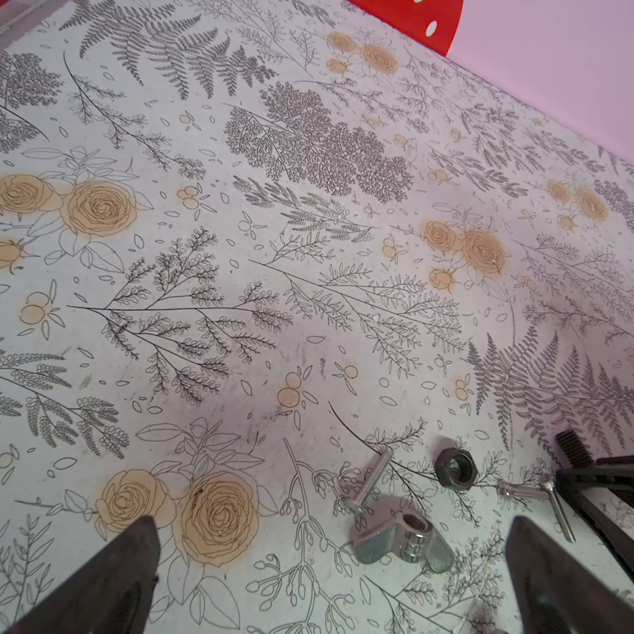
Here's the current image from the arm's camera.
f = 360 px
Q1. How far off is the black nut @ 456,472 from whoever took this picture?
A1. 213 millimetres

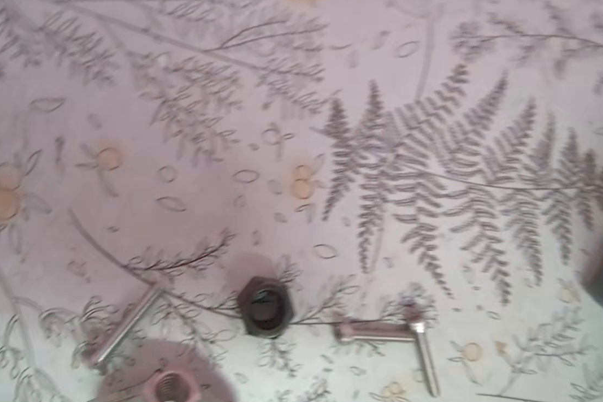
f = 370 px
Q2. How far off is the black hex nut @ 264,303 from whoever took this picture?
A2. 149 millimetres

